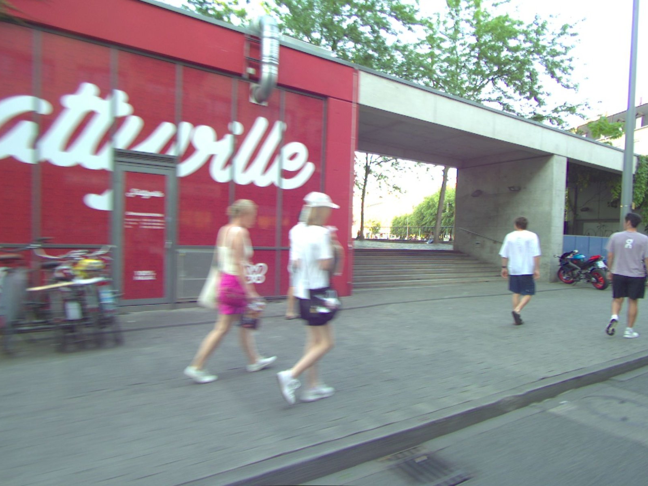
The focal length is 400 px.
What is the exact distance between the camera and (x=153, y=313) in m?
6.55

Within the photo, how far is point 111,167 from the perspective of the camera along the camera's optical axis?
6414 mm

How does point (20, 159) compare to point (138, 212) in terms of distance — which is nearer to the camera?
point (20, 159)

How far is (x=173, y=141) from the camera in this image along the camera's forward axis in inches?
274

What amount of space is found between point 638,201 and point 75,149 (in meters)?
21.6

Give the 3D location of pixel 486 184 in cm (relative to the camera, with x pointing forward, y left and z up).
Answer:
(1571, -628, 216)

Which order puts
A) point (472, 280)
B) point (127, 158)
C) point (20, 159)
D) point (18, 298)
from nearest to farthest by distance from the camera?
1. point (18, 298)
2. point (20, 159)
3. point (127, 158)
4. point (472, 280)

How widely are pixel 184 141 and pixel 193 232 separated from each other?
157 centimetres

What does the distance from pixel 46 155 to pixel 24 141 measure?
0.32 metres

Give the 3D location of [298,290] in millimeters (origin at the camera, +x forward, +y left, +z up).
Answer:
(3283, 216, -383)

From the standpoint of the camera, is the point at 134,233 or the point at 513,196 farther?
the point at 513,196

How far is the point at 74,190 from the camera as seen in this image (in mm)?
6152

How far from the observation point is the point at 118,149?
6479 mm

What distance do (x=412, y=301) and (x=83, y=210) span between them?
6.24 m

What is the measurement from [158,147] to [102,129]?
0.88 m

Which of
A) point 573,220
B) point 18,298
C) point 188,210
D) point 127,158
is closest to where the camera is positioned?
point 18,298

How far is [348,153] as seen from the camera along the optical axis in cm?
901

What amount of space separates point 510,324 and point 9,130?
8.23 m

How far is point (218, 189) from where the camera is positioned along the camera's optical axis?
7.45 m

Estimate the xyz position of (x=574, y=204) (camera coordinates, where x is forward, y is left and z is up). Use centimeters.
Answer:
(2179, -1336, 199)

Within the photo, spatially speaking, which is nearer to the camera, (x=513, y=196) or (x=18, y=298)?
(x=18, y=298)

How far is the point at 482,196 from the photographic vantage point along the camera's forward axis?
15.9 metres

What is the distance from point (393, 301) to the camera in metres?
8.16
